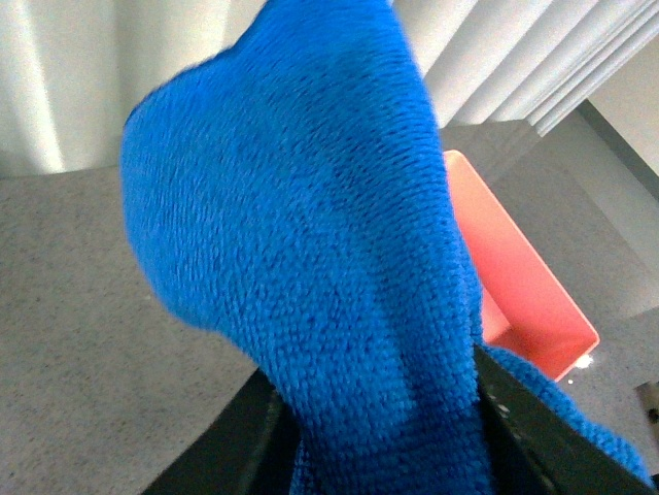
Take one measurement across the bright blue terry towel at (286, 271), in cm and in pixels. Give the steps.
Actual span ≈ 6.7 cm
Edge pixels: (164, 303), (456, 227)
Apparent span = √((456 - 164)² + (303 - 227)²) = 302 px
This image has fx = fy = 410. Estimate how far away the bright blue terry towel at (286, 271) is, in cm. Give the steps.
Distance from the camera = focal length · actual span / apparent span = 410 · 6.7 / 302 = 9.1 cm
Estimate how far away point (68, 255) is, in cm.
42.9
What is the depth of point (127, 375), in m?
0.389
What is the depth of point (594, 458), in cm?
6.1
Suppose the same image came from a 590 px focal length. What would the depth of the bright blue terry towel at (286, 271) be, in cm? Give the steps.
Distance from the camera = focal length · actual span / apparent span = 590 · 6.7 / 302 = 13.1 cm
